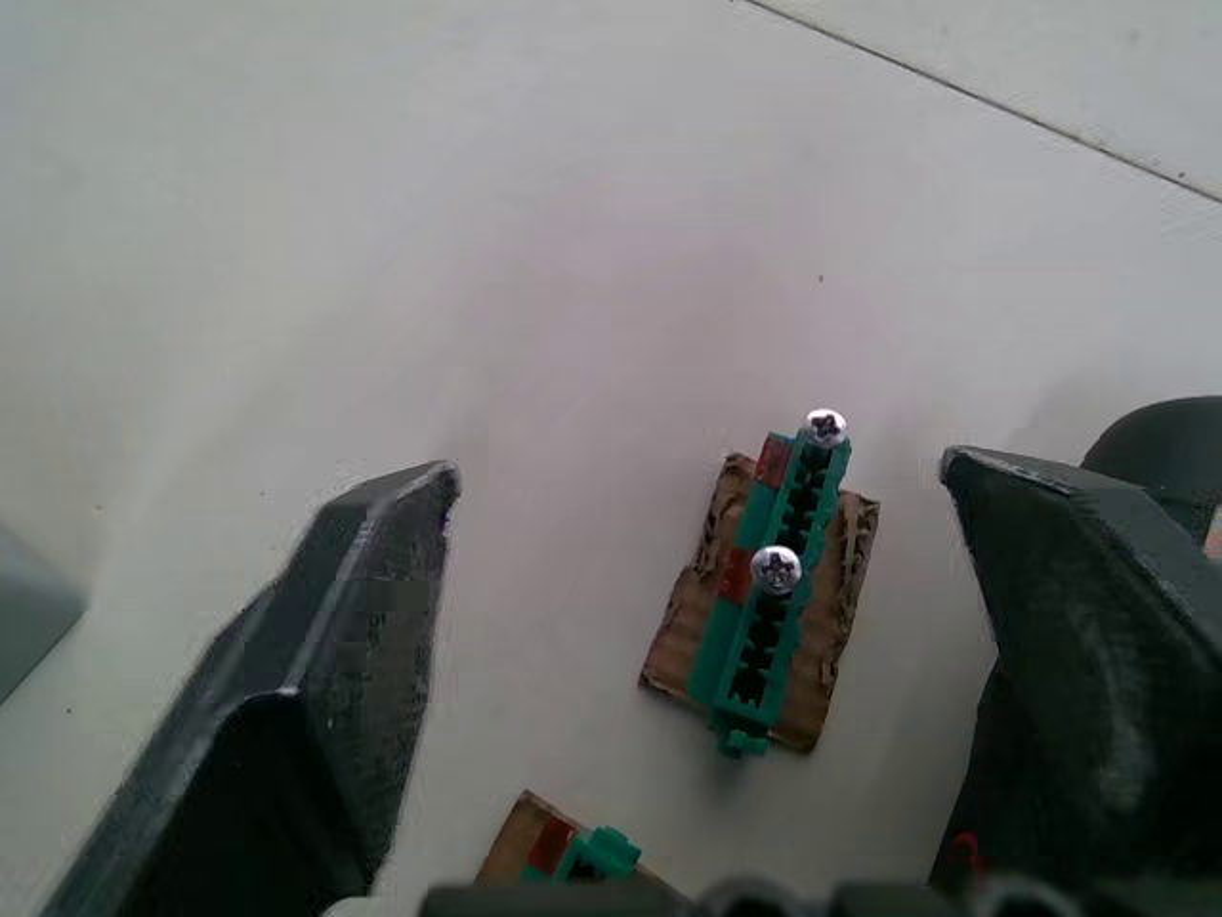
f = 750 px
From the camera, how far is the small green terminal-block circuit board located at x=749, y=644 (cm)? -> 10 cm.
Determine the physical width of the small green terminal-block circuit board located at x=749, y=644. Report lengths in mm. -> 12 mm.
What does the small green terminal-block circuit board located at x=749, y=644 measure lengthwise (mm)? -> 46 mm.
